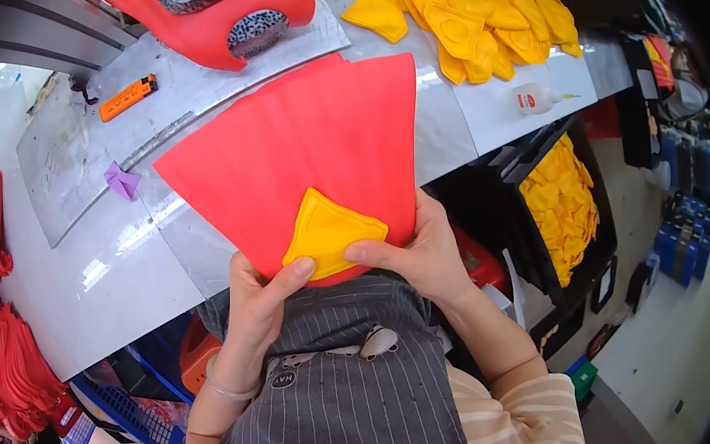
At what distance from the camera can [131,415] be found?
75.4 cm

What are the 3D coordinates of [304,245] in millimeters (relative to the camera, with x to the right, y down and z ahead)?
(-38, 17, 204)

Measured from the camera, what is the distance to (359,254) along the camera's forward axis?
0.203 metres

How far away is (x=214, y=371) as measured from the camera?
231 mm

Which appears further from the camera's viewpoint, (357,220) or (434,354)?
(434,354)

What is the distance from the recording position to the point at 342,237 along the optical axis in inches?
8.12

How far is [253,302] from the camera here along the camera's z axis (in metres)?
0.201

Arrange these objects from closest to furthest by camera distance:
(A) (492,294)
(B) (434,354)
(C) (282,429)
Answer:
(C) (282,429)
(B) (434,354)
(A) (492,294)

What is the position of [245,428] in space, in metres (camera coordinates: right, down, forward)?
(-0.095, 0.185, 0.179)

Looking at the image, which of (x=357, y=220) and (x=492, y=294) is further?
(x=492, y=294)

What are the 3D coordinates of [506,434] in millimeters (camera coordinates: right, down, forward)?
(130, 164, 144)

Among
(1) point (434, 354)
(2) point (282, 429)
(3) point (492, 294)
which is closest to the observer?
(2) point (282, 429)

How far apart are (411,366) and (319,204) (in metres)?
0.161

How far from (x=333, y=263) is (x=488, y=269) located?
2.175ft

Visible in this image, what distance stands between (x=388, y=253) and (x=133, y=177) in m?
0.299

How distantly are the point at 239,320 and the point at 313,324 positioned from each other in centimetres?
12.3

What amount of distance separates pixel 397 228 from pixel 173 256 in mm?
265

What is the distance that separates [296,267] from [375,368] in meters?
0.117

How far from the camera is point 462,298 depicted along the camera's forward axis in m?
0.230

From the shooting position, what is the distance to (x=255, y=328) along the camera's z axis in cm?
20.4

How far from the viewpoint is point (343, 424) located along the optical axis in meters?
0.173

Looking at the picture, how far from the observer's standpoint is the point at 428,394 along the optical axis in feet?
0.615
